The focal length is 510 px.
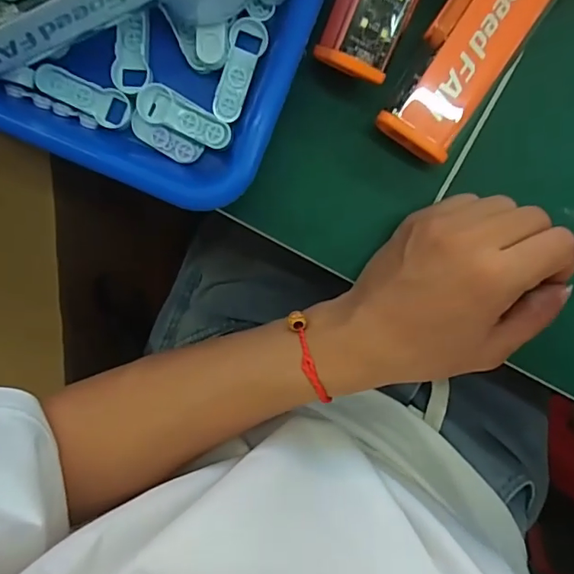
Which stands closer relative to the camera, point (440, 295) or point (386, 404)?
point (440, 295)

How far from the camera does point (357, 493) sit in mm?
245

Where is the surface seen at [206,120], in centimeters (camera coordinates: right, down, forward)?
(-4.0, -8.4, 26.0)

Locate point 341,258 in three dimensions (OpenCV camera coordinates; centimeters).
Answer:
(3.1, -1.6, 28.9)

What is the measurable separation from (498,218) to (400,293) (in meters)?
0.058

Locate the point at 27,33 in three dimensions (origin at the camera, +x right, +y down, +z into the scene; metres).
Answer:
(-0.111, -0.109, 0.224)

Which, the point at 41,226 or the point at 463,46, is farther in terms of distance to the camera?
the point at 41,226

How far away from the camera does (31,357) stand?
45.4 cm

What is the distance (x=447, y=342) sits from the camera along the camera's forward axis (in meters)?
0.236

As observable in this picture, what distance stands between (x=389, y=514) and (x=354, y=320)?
0.095 meters

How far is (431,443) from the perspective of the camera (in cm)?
33.7

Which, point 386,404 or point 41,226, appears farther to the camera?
point 41,226

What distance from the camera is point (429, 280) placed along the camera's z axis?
0.225m

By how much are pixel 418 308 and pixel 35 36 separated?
0.206 metres

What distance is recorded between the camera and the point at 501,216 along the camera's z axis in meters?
0.236

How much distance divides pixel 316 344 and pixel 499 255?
0.093 m

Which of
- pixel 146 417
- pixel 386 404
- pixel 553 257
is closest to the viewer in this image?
pixel 553 257

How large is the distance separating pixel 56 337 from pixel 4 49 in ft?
0.923

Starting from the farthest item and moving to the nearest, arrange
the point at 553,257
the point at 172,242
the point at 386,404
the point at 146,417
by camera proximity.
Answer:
1. the point at 172,242
2. the point at 386,404
3. the point at 146,417
4. the point at 553,257

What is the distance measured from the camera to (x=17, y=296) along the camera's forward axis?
46.6 centimetres

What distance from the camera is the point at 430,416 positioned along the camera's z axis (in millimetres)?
346

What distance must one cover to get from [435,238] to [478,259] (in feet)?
0.070

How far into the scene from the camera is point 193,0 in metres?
0.238
